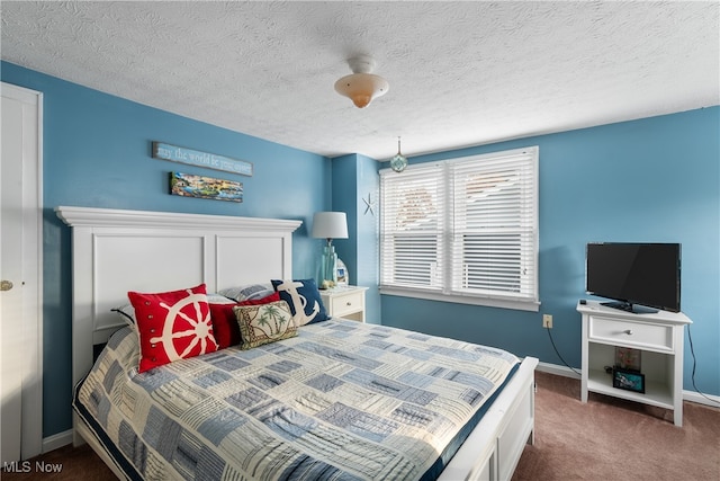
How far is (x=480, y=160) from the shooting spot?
3.51m

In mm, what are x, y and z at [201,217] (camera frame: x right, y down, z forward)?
(-1237, -176, 2666)

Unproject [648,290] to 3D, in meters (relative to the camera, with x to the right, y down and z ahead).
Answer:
(2.12, 0.36, 2.50)

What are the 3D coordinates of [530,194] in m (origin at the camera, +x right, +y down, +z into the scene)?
(1.63, -0.44, 3.26)

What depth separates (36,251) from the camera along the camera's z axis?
2.01 m

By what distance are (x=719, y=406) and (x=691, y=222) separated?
4.49ft

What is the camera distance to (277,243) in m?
3.33

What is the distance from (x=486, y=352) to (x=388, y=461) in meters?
1.20

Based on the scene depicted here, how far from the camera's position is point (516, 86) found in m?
2.19

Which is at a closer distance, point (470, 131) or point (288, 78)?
point (288, 78)

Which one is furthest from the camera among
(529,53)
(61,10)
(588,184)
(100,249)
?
(588,184)

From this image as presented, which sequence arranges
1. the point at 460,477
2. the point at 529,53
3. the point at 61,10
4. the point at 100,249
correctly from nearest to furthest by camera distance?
the point at 460,477 < the point at 61,10 < the point at 529,53 < the point at 100,249

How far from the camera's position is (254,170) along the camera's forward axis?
10.7 ft

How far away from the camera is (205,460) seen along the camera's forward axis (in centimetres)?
121

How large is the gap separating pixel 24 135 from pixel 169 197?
0.86 metres

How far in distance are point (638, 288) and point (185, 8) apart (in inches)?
131

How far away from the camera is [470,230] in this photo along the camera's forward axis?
142 inches

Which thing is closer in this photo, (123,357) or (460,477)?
(460,477)

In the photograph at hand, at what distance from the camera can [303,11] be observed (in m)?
1.47

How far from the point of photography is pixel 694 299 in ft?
8.54

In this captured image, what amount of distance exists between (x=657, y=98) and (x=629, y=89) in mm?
339

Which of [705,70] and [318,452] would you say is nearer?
[318,452]

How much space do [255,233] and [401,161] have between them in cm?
145
